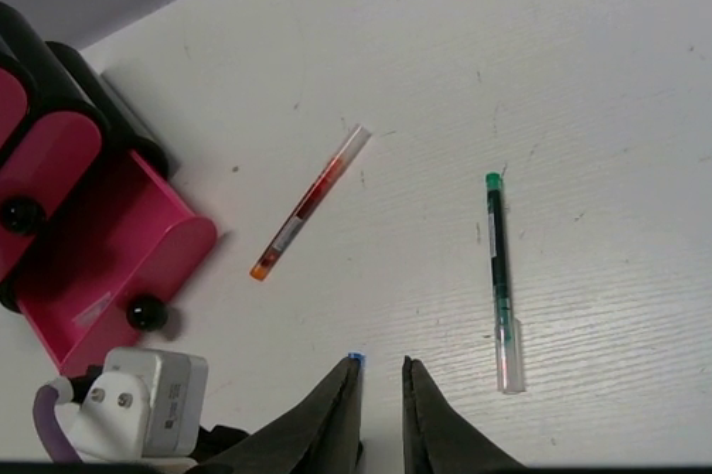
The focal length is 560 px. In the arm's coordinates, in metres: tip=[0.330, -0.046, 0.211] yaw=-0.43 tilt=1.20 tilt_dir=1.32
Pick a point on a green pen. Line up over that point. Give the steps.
Green pen: at (510, 375)
Where the gripper would land: (534, 424)
Gap right in the picture ≈ -0.012 m
Gap up in the picture ≈ 0.030 m
Picture right, in the arm's axes = (cos(yaw), sin(yaw)) = (cos(-0.43), sin(-0.43)) = (0.909, -0.417)
Picture up, in the arm's axes = (-sin(yaw), cos(yaw)) = (0.417, 0.909)
Move = gap right × picture right + gap up × picture up = -0.012 × (0.909, -0.417) + 0.030 × (0.417, 0.909) = (0.002, 0.032) m
New position = tip + move = (0.330, -0.046) + (0.002, 0.032) = (0.332, -0.014) m
Distance to move = √(0.002² + 0.032²) = 0.032 m
Lined up before the move (within 0.02 m)? 0.032 ≥ 0.02, so no
